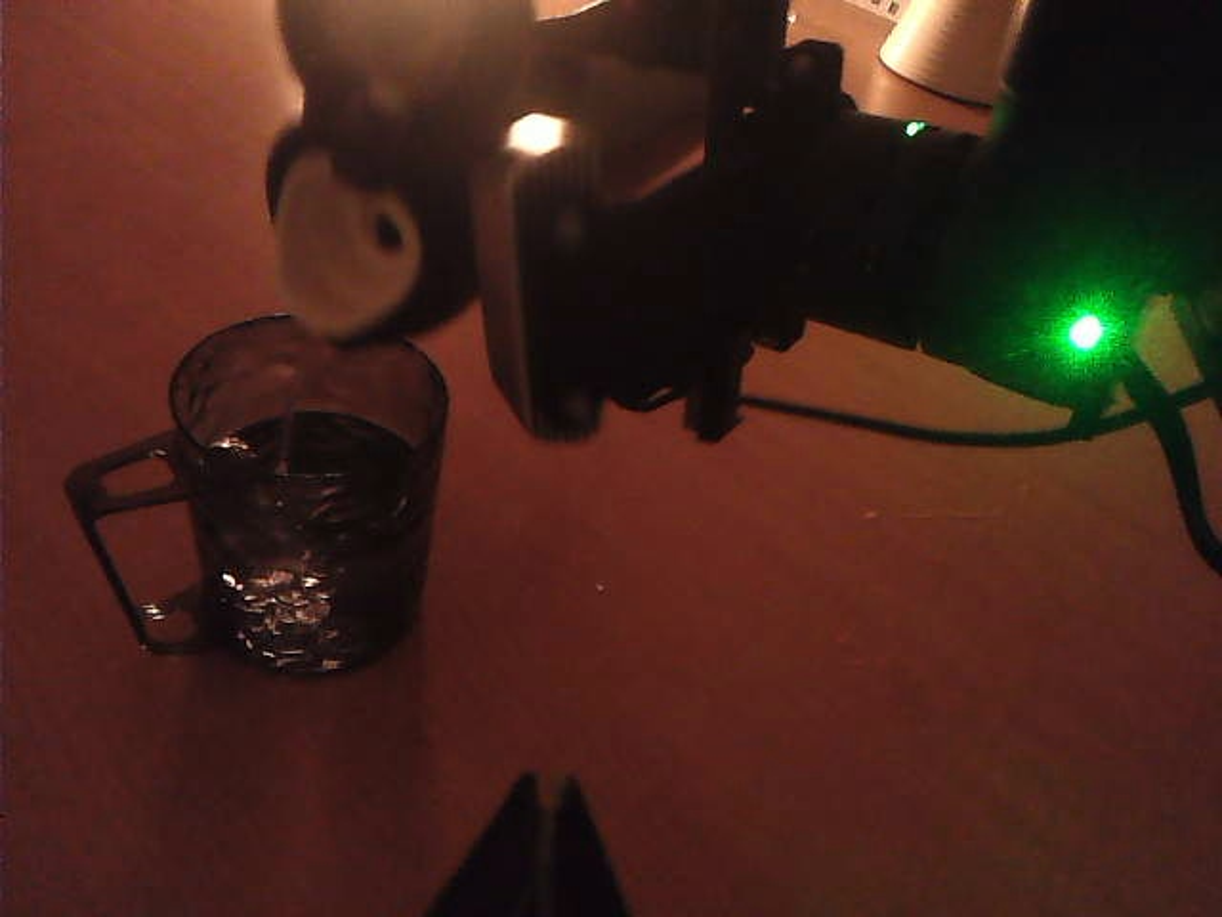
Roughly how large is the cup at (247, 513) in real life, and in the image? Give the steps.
Physical size ≈ 10.6 cm
Edges: (228, 645), (276, 316)
Apparent size = √((276 - 228)² + (645 - 316)²) = 332 px
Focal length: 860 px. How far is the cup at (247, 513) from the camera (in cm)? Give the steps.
Distance = focal length · physical size / apparent size = 860 · 10.6 / 332 = 27.5 cm
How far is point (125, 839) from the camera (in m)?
0.24
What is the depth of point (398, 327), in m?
0.23
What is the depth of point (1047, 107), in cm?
19.3
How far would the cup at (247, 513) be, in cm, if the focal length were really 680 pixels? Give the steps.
Distance = focal length · physical size / apparent size = 680 · 10.6 / 332 = 21.7 cm
